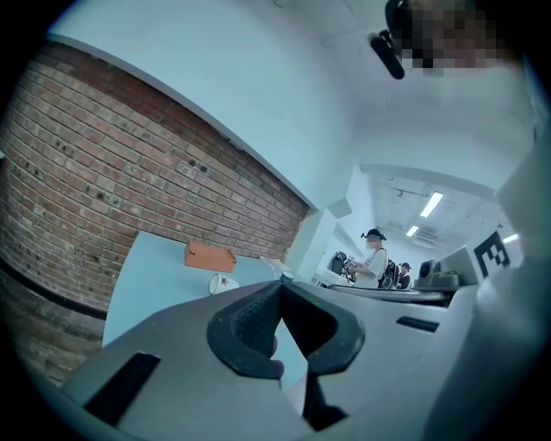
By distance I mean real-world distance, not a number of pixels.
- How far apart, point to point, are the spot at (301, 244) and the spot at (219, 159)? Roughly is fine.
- 40 inches
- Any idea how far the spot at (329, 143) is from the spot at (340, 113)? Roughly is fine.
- 20 inches
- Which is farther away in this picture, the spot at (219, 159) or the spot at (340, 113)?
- the spot at (340, 113)
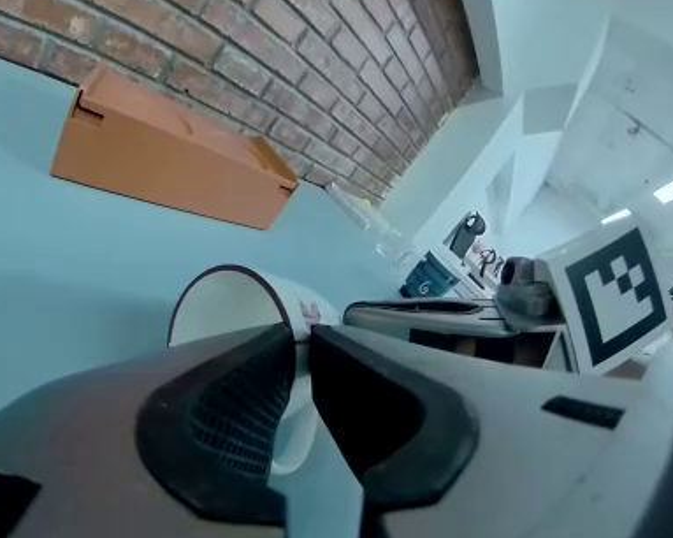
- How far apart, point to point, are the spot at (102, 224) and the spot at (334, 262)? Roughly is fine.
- 12 inches
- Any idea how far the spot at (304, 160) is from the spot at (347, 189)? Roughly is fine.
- 9 inches
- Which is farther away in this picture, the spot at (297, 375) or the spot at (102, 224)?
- the spot at (102, 224)
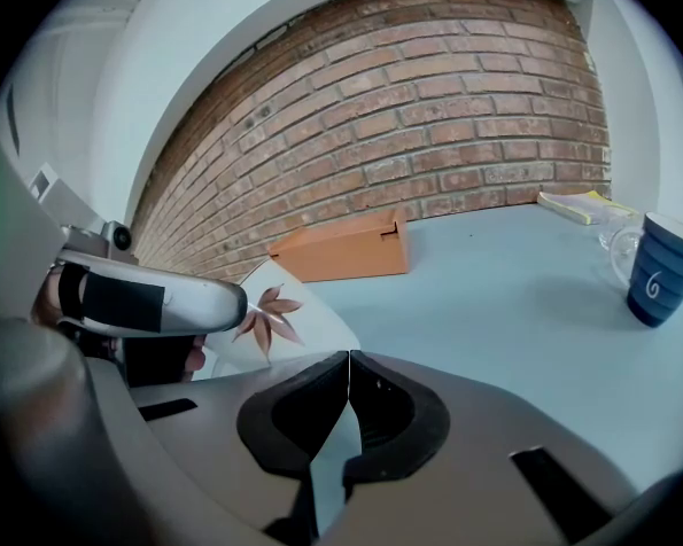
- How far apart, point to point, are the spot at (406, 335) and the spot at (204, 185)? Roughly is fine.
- 34 inches
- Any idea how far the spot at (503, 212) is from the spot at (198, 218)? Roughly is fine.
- 44 inches
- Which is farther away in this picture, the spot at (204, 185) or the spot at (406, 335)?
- the spot at (204, 185)
